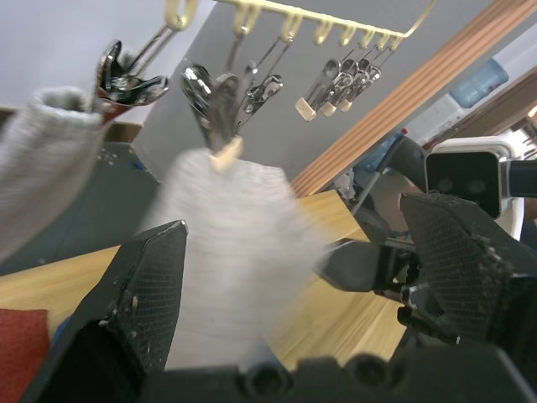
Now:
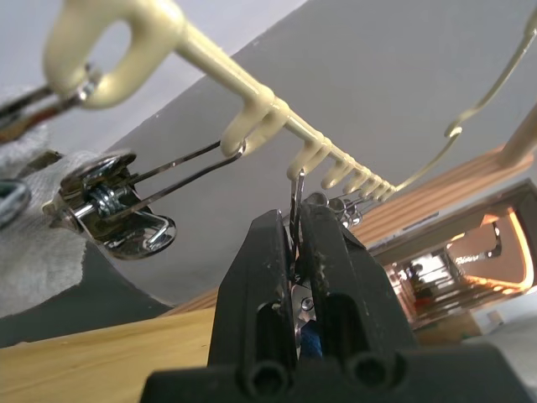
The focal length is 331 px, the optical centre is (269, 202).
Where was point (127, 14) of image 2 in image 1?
out of view
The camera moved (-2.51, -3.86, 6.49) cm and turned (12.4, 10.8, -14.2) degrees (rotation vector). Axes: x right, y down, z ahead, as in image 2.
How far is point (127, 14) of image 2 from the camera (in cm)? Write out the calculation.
Match in image 1: out of view, so can't triangulate
Estimated depth: about 6.3 cm
